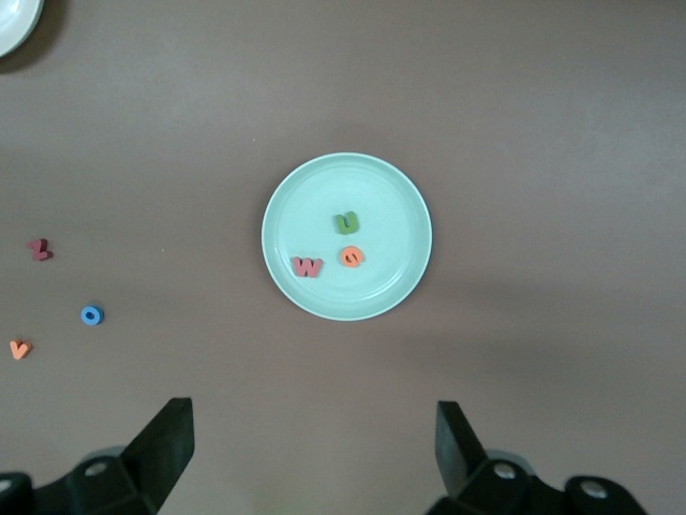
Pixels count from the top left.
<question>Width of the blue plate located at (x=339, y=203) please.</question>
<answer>I'd put it at 19.9 centimetres.</answer>
